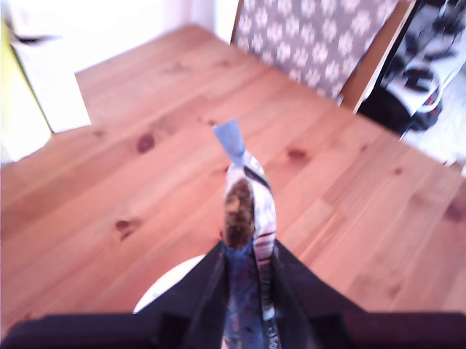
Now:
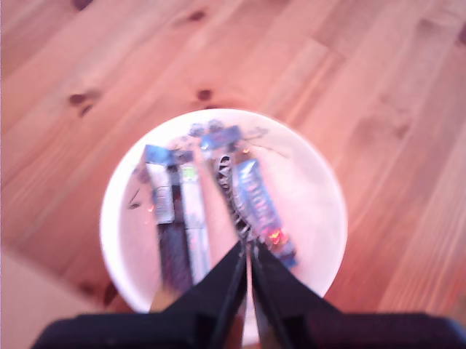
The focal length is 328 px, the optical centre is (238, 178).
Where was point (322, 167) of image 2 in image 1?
hidden
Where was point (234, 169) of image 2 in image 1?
hidden
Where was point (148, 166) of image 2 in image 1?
hidden
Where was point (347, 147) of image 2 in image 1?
hidden
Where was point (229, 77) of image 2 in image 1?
hidden
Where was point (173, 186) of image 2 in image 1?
hidden
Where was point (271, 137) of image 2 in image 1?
hidden
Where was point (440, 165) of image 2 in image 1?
hidden
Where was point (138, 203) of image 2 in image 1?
hidden
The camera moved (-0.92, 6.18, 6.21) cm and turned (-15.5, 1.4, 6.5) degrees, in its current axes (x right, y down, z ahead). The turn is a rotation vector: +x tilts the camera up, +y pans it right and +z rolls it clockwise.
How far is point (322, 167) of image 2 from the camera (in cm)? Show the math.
Match in image 1: hidden, so can't triangulate
Depth by eye ≈ 30.2 cm
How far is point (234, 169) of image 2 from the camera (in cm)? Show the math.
Match in image 1: hidden, so can't triangulate
Depth by eye ≈ 30.4 cm
